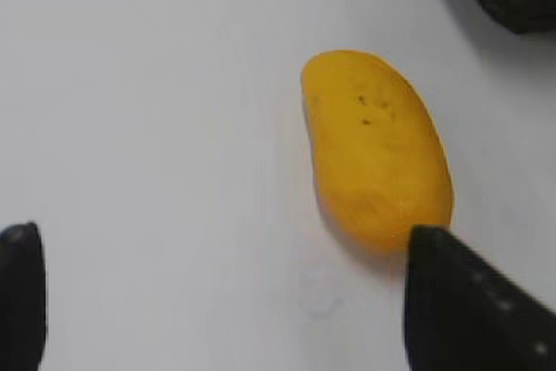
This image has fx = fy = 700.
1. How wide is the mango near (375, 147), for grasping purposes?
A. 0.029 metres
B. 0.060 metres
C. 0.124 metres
B. 0.060 metres
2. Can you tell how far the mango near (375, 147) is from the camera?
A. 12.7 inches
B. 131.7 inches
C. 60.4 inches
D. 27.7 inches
A. 12.7 inches
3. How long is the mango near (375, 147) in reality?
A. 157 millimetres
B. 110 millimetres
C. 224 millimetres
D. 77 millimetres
B. 110 millimetres
